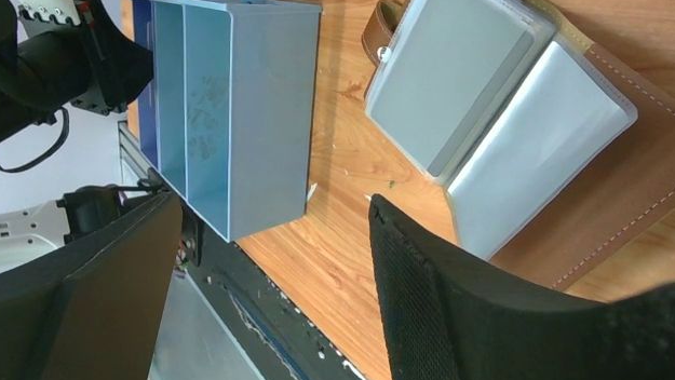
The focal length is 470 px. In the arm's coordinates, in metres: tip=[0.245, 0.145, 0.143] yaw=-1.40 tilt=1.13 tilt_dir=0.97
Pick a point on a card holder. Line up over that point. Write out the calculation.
Card holder: at (665, 158)
Going straight down, the gripper lands at: (488, 160)
Offset right in the picture ≈ 0.068 m
Offset up in the picture ≈ 0.015 m
Picture right, in the arm's axes = (cos(yaw), sin(yaw)) = (cos(-1.40), sin(-1.40)) = (0.170, -0.985)
Picture up, in the arm's axes = (-sin(yaw), cos(yaw)) = (0.985, 0.170)
Move = offset right × picture right + offset up × picture up = 0.068 × (0.170, -0.985) + 0.015 × (0.985, 0.170) = (0.026, -0.064) m
Target = tip + move = (0.245, 0.145) + (0.026, -0.064) = (0.271, 0.081) m
Distance to move = √(0.026² + (-0.064)²) = 0.069 m
Already lined up (within 0.02 m)? 0.069 ≥ 0.02, so no
